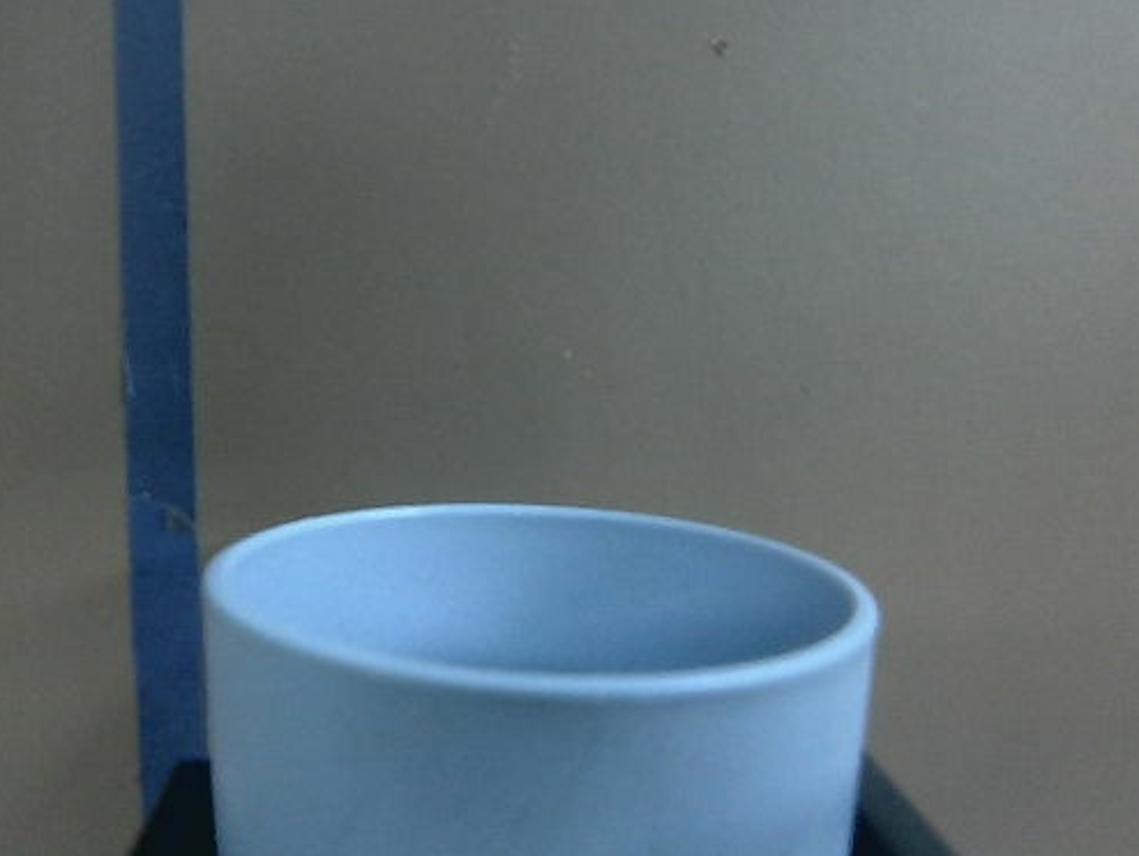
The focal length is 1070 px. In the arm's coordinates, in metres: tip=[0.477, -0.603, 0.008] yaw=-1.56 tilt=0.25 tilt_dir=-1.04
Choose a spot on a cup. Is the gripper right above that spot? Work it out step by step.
Cup: pixel (515, 730)
Spot straight below the gripper: (489, 759)
Error right in the picture: about -0.017 m, ignoring height (the point only appears right of the landing spot because of the viewpoint)
Error up in the picture: about 0.026 m
Picture right, in the arm's axes = (cos(yaw), sin(yaw)) = (cos(-1.56), sin(-1.56)) = (0.011, -1.000)
Picture up, in the arm's axes = (-sin(yaw), cos(yaw)) = (1.000, 0.011)
Move = error right * picture right + error up * picture up = -0.017 * (0.011, -1.000) + 0.026 * (1.000, 0.011) = (0.026, 0.017) m
New position = tip + move = (0.477, -0.603) + (0.026, 0.017) = (0.503, -0.586) m
Distance to move = sqrt(0.026^2 + 0.017^2) = 0.031 m
Lined up (within 0.02 m)? 0.031 >= 0.02, so no
